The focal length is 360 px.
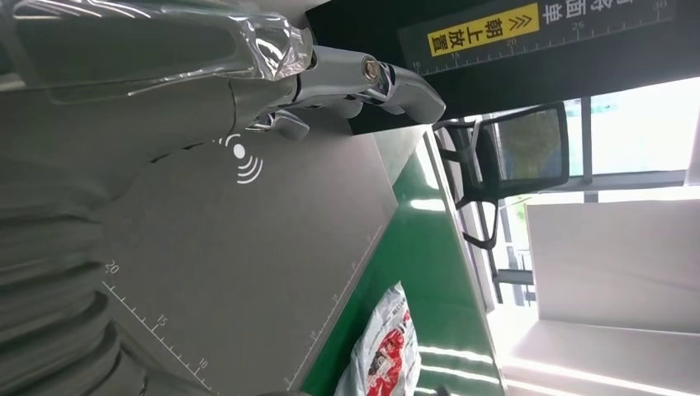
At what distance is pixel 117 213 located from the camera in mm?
197

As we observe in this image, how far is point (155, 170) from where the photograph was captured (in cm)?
21.9
